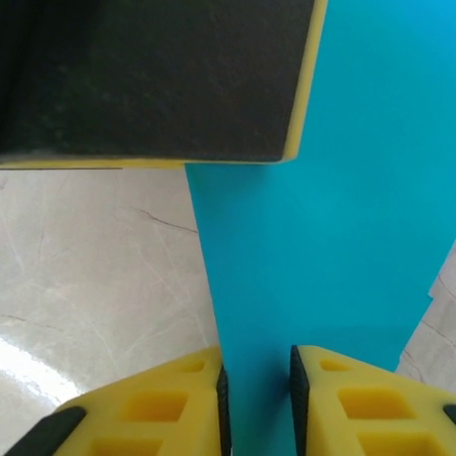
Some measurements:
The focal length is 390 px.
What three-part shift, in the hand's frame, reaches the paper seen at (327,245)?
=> right: 19 mm / up: 14 mm / forward: 33 mm
